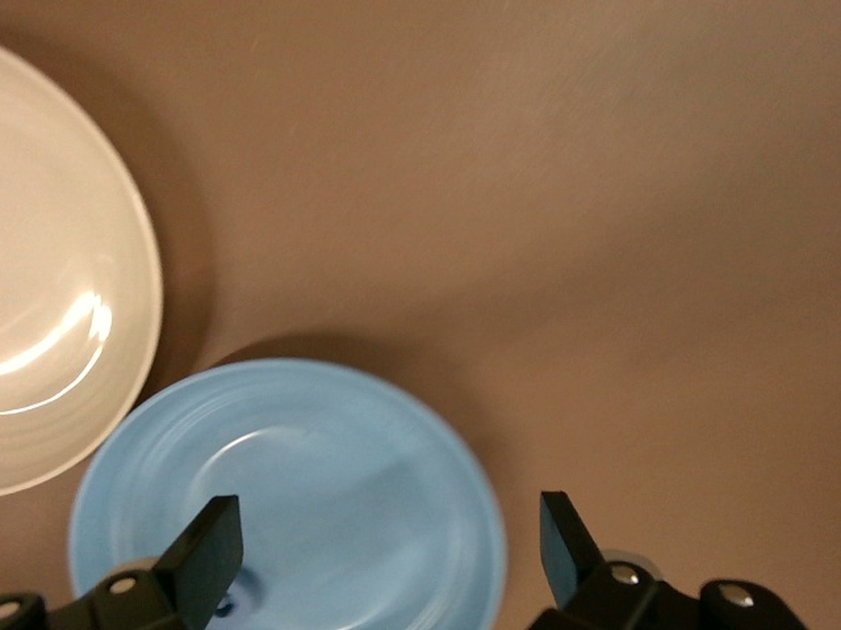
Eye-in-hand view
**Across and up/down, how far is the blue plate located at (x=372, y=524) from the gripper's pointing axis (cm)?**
Left 1.4 centimeters, down 5.4 centimeters

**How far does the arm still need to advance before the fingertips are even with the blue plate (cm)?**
8.3 centimeters

